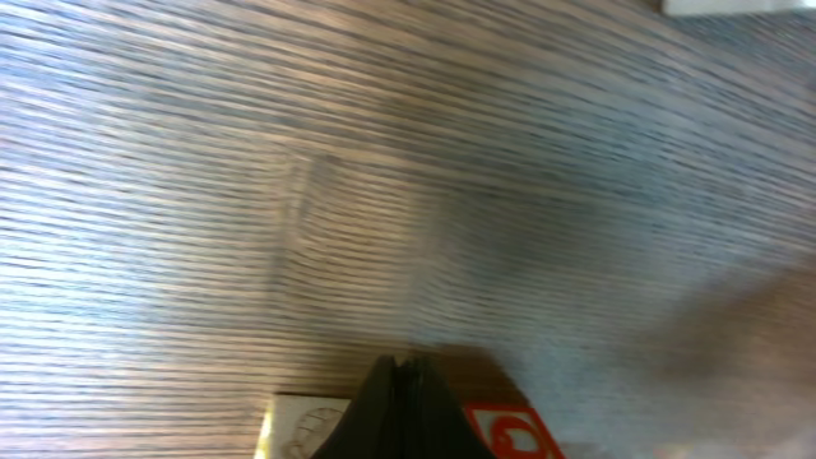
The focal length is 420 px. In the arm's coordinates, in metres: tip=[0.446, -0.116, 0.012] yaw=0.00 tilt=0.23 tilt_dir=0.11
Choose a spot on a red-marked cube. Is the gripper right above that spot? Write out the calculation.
Red-marked cube: pixel (518, 432)
Spot straight below the gripper: (386, 315)
Error right in the image ≈ 0.041 m
Error up in the image ≈ -0.045 m
Image right, in the arm's axes = (cos(yaw), sin(yaw)) = (cos(0.00), sin(0.00)) = (1.000, 0.000)
Image up, in the arm's axes = (-sin(yaw), cos(yaw)) = (0.000, 1.000)
Move = error right * image right + error up * image up = 0.041 * (1.000, 0.000) + (-0.045) * (0.000, 1.000) = (0.041, -0.045) m
New position = tip + move = (0.446, -0.116) + (0.041, -0.045) = (0.487, -0.161) m
Length of the move = sqrt(0.041^2 + (-0.045)^2) = 0.061 m
Lined up (within 0.02 m)? 0.061 >= 0.02, so no
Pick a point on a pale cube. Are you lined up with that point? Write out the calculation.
Pale cube: pixel (300, 427)
Spot straight below the gripper: (386, 315)
Error right in the image ≈ -0.026 m
Error up in the image ≈ -0.026 m
Image right, in the arm's axes = (cos(yaw), sin(yaw)) = (cos(0.00), sin(0.00)) = (1.000, 0.000)
Image up, in the arm's axes = (-sin(yaw), cos(yaw)) = (0.000, 1.000)
Move = error right * image right + error up * image up = -0.026 * (1.000, 0.000) + (-0.026) * (0.000, 1.000) = (-0.026, -0.026) m
New position = tip + move = (0.446, -0.116) + (-0.026, -0.026) = (0.420, -0.142) m
Length of the move = sqrt((-0.026)^2 + (-0.026)^2) = 0.037 m
Lined up (within 0.02 m)? 0.037 >= 0.02, so no
